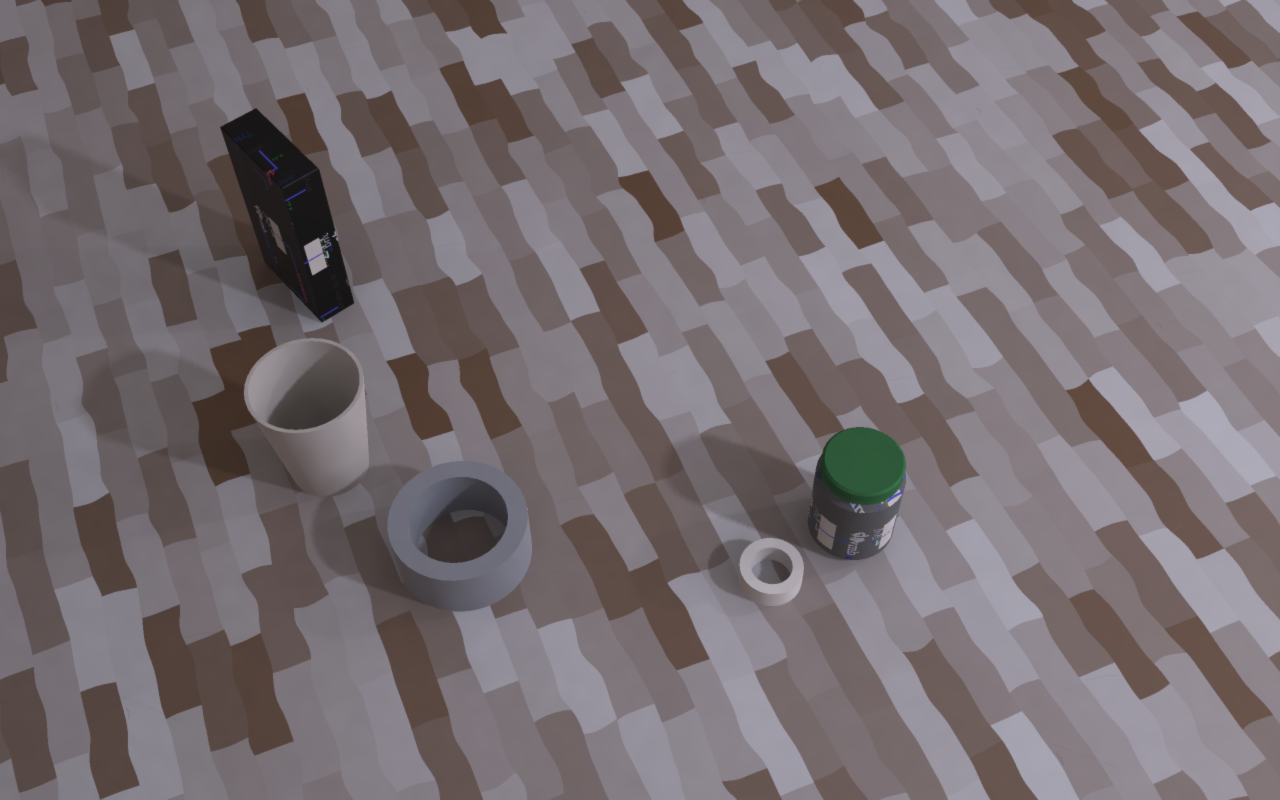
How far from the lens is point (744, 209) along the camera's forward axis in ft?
4.337

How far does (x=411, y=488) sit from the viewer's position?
3.558 feet

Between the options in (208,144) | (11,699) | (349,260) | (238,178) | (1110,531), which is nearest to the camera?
(11,699)

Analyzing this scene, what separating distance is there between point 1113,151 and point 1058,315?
8.77 inches

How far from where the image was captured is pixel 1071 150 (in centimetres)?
136.5

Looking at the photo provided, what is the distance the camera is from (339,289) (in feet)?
4.039

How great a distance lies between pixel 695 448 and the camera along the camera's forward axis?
3.814 ft

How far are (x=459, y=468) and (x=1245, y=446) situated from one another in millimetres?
639

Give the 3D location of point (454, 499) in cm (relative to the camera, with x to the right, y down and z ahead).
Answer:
(-14.6, 7.8, 111.5)

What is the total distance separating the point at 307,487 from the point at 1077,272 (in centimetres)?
69.9

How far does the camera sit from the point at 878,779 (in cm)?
99.5

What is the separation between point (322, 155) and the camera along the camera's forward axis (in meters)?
1.368

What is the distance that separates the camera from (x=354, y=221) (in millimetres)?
1316

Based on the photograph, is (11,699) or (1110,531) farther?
(1110,531)

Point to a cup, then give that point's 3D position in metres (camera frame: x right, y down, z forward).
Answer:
[311,400], at (-0.264, 0.000, 1.138)

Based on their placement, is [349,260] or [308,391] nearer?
[308,391]

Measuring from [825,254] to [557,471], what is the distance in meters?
0.333

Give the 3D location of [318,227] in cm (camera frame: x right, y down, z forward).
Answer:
(-26.5, -14.2, 116.5)
